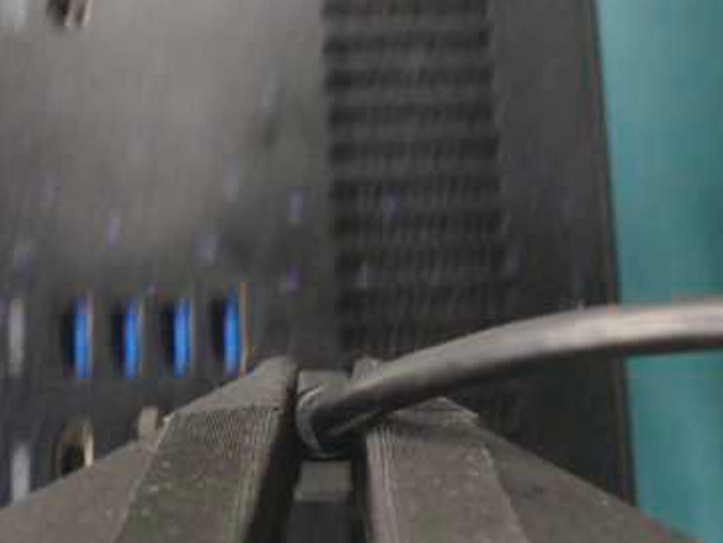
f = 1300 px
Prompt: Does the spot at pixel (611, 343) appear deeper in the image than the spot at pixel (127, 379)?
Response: No.

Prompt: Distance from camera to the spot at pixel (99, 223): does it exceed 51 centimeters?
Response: No.

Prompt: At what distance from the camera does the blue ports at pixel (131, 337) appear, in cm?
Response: It's about 21.2 centimeters away.

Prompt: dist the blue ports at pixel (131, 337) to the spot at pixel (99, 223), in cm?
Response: That's roughly 1.9 centimeters.

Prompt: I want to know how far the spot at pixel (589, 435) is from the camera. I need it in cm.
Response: The spot at pixel (589, 435) sits about 21.5 centimeters away.

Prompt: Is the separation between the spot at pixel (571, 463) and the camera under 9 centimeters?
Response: No.

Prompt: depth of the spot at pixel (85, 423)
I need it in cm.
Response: That's 20.8 centimeters.

